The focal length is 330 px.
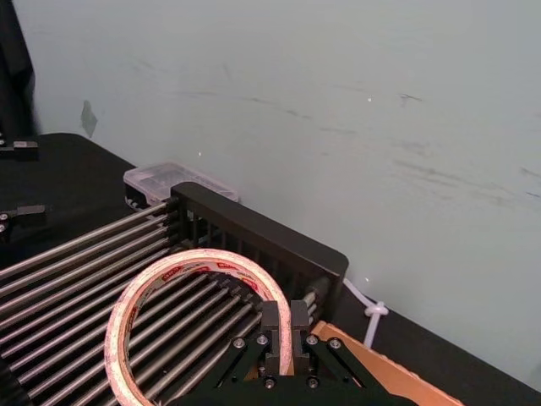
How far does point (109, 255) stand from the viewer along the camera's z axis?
32.9 cm

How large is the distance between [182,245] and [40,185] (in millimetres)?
298

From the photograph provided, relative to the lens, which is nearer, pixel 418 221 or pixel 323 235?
pixel 418 221

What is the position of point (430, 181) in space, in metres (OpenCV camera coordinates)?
(0.146, -0.024, 0.306)

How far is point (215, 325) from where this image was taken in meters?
0.318

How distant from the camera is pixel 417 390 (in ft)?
0.829

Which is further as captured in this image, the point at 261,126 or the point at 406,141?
the point at 261,126

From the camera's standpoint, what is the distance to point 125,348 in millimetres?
165

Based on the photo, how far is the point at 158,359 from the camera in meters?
0.272

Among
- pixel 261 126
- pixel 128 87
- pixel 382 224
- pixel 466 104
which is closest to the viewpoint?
pixel 466 104

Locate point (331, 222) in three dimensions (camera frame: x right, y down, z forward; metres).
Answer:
(0.069, 0.017, 0.390)

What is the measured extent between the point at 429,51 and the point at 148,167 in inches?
15.52

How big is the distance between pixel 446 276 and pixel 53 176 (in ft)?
1.966

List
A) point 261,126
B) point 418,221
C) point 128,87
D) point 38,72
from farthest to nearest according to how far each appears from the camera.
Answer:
point 38,72
point 128,87
point 261,126
point 418,221

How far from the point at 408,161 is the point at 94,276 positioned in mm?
322

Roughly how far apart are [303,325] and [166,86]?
0.451 meters

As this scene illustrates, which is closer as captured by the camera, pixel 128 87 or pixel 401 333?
pixel 401 333

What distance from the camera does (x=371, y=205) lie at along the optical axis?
0.351 m

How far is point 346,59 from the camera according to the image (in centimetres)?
31.8

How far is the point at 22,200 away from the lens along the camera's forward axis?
484mm

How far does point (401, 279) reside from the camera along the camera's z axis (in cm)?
35.8

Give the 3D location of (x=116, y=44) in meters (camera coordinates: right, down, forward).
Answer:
(-0.260, -0.273, 0.550)

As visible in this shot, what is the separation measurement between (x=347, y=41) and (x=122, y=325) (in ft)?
0.979
